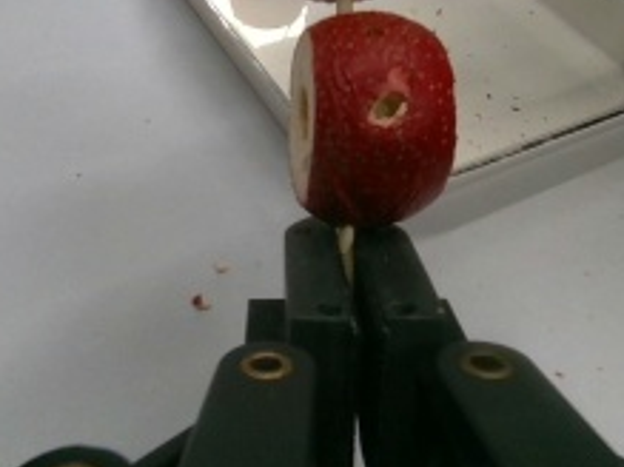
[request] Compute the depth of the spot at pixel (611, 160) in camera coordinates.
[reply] about 20.3 cm
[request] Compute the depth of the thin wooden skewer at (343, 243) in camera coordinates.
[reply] about 9.3 cm
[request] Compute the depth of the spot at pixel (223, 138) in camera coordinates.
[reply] about 17.5 cm
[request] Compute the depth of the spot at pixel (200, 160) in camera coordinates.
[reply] about 16.8 cm
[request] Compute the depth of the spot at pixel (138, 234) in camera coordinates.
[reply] about 14.9 cm
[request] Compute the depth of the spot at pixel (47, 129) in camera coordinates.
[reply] about 16.4 cm
